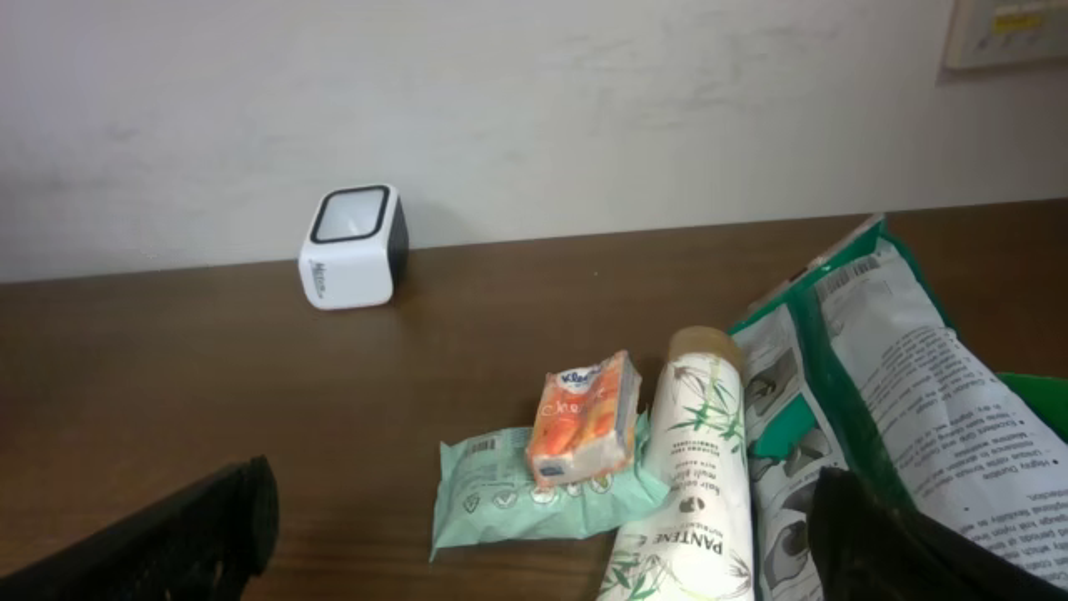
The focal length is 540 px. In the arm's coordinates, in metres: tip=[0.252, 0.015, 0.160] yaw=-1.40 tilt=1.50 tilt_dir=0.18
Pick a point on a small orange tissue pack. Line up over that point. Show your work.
Small orange tissue pack: pixel (579, 449)
Spot straight below the gripper: below the picture
Offset right in the picture ≈ 0.007 m
Offset up in the picture ≈ 0.119 m
Picture right, in the arm's axes = (cos(yaw), sin(yaw)) = (cos(-1.40), sin(-1.40)) = (0.170, -0.985)
Picture up, in the arm's axes = (-sin(yaw), cos(yaw)) = (0.985, 0.170)
Move = offset right * picture right + offset up * picture up = 0.007 * (0.170, -0.985) + 0.119 * (0.985, 0.170) = (0.118, 0.013) m
Target = tip + move = (0.252, 0.015) + (0.118, 0.013) = (0.370, 0.028) m
Distance to move = sqrt(0.118^2 + 0.013^2) = 0.119 m
Lined up before moving (within 0.02 m)? 0.119 >= 0.02, so no
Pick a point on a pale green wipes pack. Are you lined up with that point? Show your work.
Pale green wipes pack: pixel (494, 508)
Spot straight below the gripper: below the picture
Offset right in the picture ≈ -0.037 m
Offset up in the picture ≈ 0.116 m
Picture right, in the arm's axes = (cos(yaw), sin(yaw)) = (cos(-1.40), sin(-1.40)) = (0.170, -0.985)
Picture up, in the arm's axes = (-sin(yaw), cos(yaw)) = (0.985, 0.170)
Move = offset right * picture right + offset up * picture up = -0.037 * (0.170, -0.985) + 0.116 * (0.985, 0.170) = (0.108, 0.056) m
Target = tip + move = (0.252, 0.015) + (0.108, 0.056) = (0.360, 0.071) m
Distance to move = sqrt(0.108^2 + 0.056^2) = 0.122 m
Lined up (within 0.02 m)? 0.122 >= 0.02, so no
